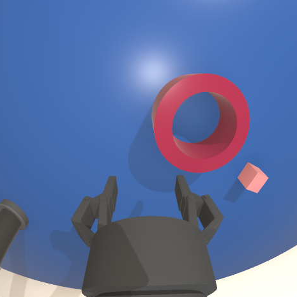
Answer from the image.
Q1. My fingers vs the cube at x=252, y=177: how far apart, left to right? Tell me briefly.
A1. 6.6 inches right or so.

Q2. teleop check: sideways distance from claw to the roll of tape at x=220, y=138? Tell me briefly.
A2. Maybe 3.8 inches right.

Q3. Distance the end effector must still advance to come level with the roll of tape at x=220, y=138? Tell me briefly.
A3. 1.6 inches in the pointing direction.

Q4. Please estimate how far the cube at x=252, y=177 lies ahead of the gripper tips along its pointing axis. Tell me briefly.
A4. 1.3 inches from the fingertips.

